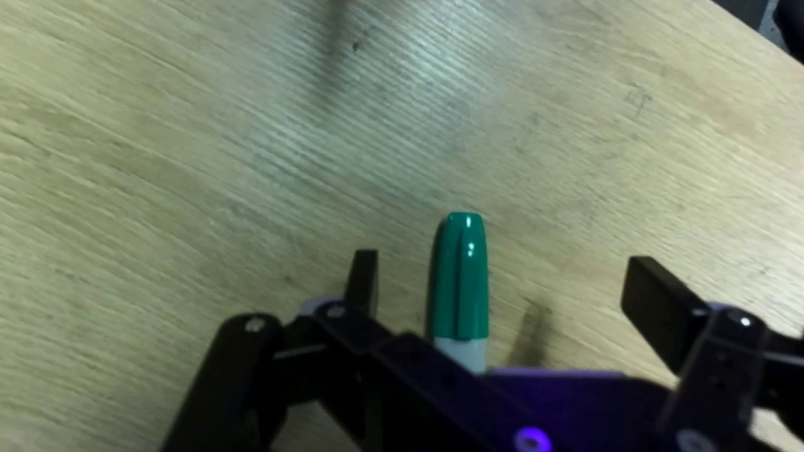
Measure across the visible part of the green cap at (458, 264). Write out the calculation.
Physical size ≈ 5.2 cm
Opposite edges: (458, 212), (458, 339)
Size in pixels = 339 - 212 = 127 px
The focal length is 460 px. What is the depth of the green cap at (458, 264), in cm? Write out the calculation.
Distance from the camera = focal length · physical size / size in pixels = 460 · 5.2 / 127 = 18.8 cm
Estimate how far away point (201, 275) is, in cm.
18.2
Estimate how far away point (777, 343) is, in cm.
11.2
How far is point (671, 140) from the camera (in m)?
0.24
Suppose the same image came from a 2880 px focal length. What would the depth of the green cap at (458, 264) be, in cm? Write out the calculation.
Distance from the camera = focal length · physical size / size in pixels = 2880 · 5.2 / 127 = 117.9 cm
